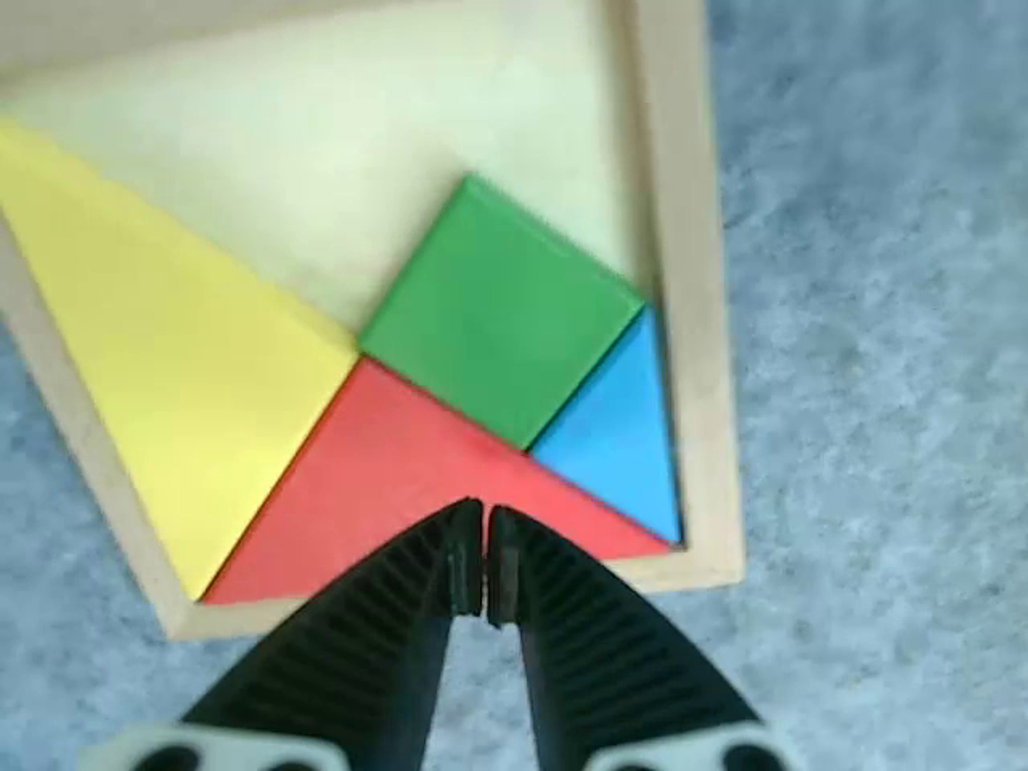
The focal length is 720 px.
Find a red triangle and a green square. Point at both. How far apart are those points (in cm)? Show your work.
Red triangle: pixel (387, 456), depth ≈ 13.0 cm
Green square: pixel (501, 314), depth ≈ 11.8 cm
Gap across the image ≈ 3.2 cm
Depth gap = 13.0 − 11.8 = 1.2 cm
Total distance = √(gap across the image² + depth gap²) = √(3.2² + 1.2²) = 3.4 cm
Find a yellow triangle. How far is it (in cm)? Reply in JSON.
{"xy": [209, 370], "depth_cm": 12.4}
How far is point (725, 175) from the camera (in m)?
0.118
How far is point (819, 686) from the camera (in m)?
0.162
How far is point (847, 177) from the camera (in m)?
0.118
